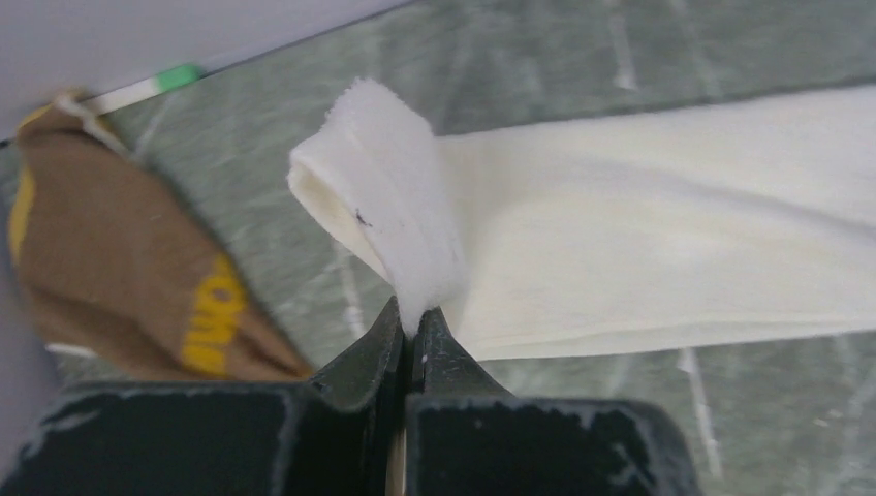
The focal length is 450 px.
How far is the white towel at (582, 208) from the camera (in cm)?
30.8
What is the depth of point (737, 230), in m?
0.290
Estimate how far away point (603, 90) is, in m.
0.294
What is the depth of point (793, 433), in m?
0.297
